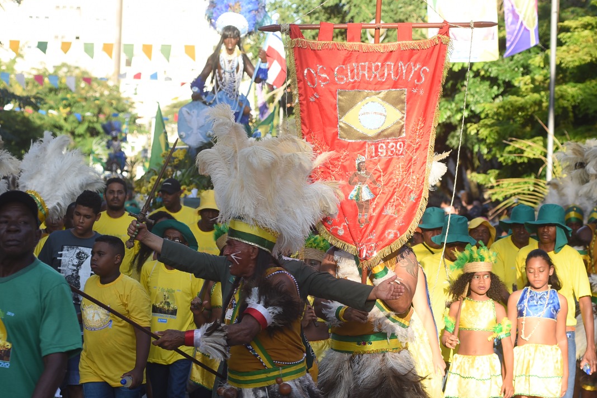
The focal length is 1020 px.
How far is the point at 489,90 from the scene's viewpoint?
22.7m

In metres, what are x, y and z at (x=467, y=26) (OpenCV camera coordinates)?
(1.27, -1.30, 7.67)

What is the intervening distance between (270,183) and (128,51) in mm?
23146

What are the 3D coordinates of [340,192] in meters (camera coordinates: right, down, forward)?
(0.24, -0.04, 5.79)

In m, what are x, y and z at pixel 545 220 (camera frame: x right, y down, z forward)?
(2.04, 0.17, 8.41)

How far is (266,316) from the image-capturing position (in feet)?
16.3

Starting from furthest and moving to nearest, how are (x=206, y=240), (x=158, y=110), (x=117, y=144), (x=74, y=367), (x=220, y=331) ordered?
1. (x=117, y=144)
2. (x=158, y=110)
3. (x=206, y=240)
4. (x=74, y=367)
5. (x=220, y=331)

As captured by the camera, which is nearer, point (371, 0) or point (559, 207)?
point (559, 207)

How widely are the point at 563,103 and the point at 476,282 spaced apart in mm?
13211

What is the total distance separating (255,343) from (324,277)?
1.63ft

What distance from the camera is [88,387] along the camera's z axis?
678cm

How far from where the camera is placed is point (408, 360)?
662 centimetres

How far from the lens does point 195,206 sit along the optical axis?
1415 centimetres

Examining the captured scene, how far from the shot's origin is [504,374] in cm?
776

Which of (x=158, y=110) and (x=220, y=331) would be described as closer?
(x=220, y=331)

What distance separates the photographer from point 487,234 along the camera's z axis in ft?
35.5

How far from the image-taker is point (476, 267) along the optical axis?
750 cm

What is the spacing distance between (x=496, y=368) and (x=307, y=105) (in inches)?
94.8

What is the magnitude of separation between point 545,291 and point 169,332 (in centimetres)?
372

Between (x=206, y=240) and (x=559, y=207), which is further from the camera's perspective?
(x=206, y=240)

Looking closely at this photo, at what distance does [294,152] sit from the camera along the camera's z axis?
530 centimetres

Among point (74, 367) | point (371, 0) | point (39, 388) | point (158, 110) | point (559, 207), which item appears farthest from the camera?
point (371, 0)

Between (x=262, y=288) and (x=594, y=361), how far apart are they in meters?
3.83
